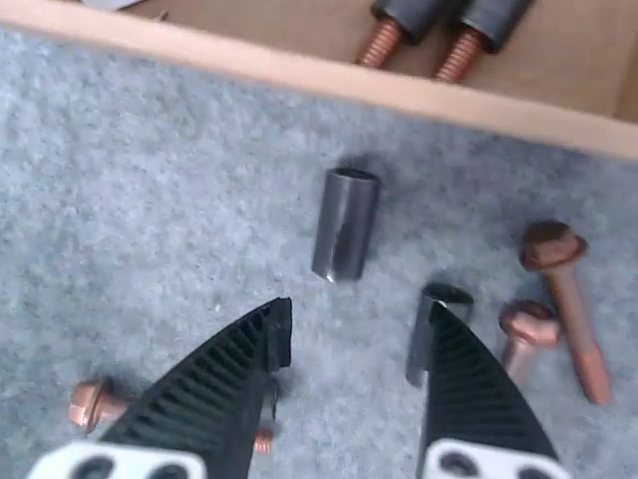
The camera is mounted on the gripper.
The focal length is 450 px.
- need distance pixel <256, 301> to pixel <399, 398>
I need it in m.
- 0.068 m
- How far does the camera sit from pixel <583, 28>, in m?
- 0.139 m
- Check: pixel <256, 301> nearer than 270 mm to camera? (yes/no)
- yes
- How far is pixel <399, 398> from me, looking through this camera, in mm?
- 176 mm
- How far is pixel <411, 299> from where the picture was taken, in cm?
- 16.5 cm
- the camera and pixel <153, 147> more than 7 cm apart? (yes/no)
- yes
